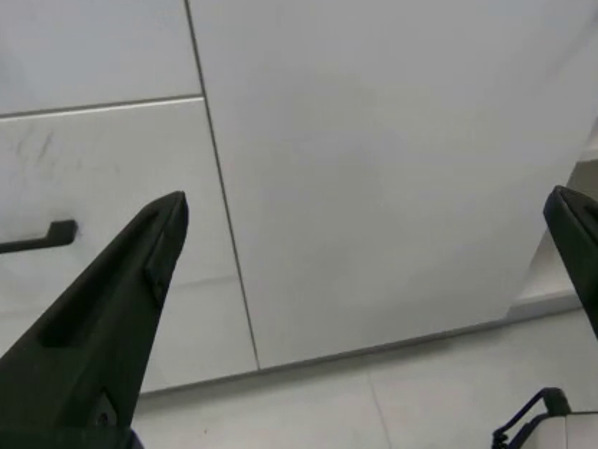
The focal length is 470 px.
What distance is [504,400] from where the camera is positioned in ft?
2.376

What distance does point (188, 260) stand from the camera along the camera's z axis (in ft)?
1.636

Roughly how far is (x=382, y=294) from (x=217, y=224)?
0.247 m

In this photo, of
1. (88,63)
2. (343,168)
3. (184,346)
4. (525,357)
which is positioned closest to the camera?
(88,63)

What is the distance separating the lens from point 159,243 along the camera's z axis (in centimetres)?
11.1

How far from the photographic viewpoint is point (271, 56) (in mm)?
370

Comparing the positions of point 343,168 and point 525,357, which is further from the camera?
point 525,357

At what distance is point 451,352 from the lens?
0.785 meters

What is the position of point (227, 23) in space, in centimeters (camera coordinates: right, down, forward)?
(-5.1, -14.6, 34.9)

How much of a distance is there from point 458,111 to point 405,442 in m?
0.513

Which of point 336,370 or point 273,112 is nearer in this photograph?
point 273,112

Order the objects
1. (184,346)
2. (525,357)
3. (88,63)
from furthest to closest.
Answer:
(525,357), (184,346), (88,63)

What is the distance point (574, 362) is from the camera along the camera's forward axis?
759 millimetres

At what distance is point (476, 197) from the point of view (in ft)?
1.694

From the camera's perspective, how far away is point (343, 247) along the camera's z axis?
52.9 cm

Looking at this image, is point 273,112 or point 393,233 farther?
point 393,233

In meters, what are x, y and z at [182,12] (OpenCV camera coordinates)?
(-0.081, -0.150, 0.340)

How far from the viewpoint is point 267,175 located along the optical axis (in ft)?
1.460

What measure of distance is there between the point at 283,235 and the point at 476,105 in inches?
9.16

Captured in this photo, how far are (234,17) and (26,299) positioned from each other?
14.01 inches

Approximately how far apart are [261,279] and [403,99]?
0.252 m

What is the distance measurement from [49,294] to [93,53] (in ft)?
0.872

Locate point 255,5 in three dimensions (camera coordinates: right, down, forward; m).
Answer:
(-0.030, -0.158, 0.343)
